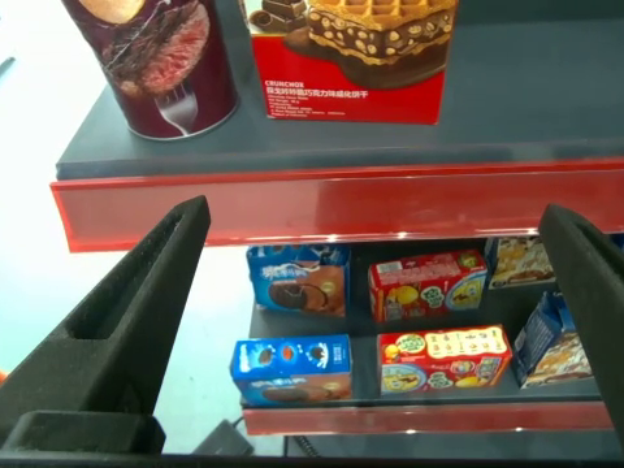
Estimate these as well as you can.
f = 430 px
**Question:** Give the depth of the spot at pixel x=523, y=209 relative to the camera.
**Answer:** About 21.9 cm.

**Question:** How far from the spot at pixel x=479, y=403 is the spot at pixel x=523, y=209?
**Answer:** About 38.3 cm.

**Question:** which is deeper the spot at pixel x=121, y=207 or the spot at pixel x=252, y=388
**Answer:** The spot at pixel x=252, y=388.

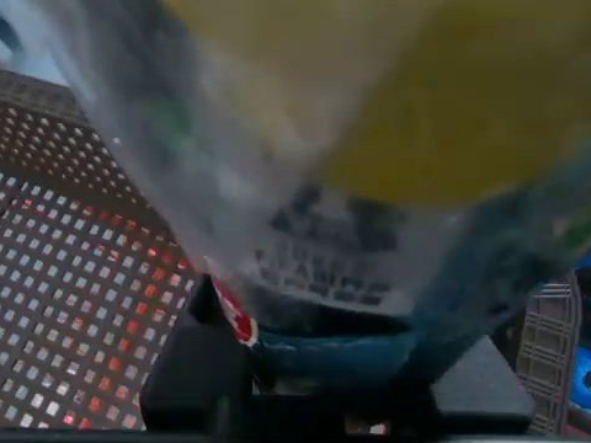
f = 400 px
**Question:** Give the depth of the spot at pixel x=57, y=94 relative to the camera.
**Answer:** About 20.0 cm.

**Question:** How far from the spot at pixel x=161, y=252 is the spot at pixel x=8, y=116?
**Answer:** About 11.0 cm.

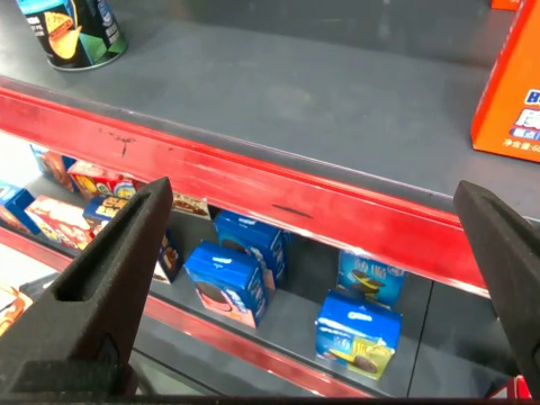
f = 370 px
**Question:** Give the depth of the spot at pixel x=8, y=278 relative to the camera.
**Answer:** About 118.1 cm.

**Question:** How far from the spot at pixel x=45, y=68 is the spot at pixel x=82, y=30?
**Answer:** About 5.6 cm.

